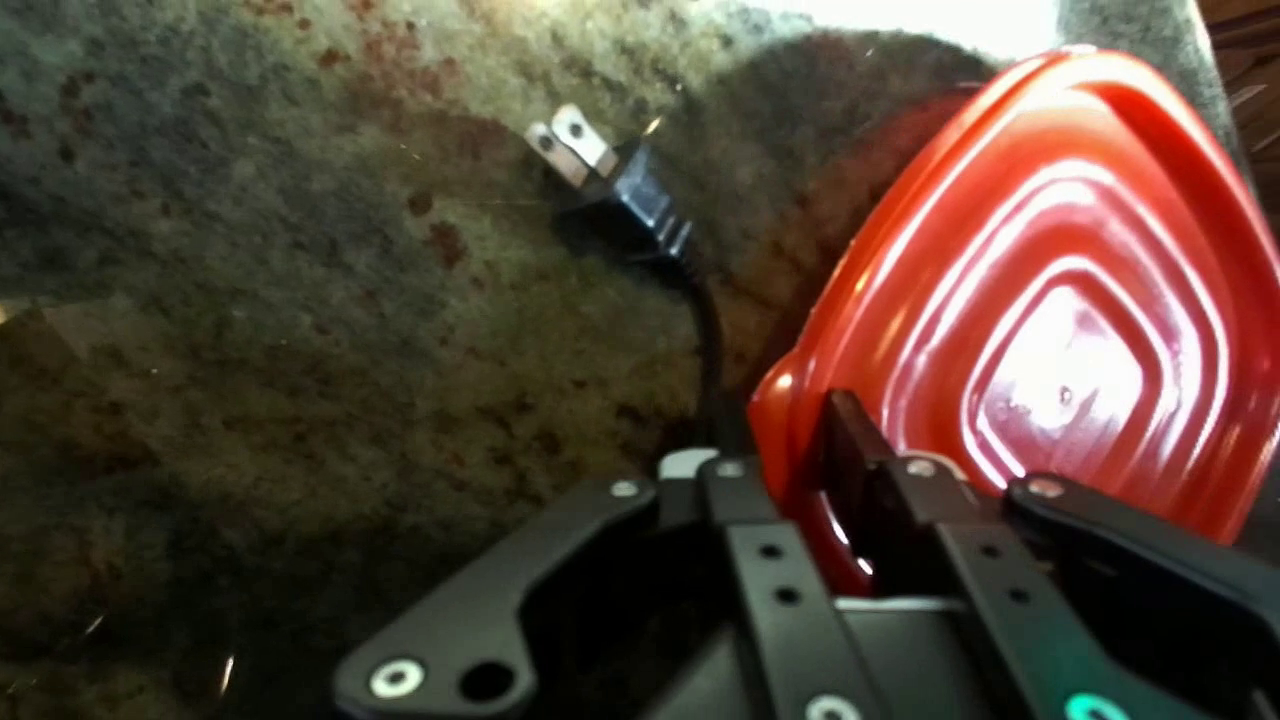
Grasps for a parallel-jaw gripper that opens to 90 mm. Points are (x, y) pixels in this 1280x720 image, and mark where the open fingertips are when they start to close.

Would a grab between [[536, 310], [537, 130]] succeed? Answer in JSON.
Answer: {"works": false, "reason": "misses"}

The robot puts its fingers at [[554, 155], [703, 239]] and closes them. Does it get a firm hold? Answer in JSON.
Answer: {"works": false, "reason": "slips"}

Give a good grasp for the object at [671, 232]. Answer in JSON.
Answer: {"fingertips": [[617, 71], [643, 324]]}

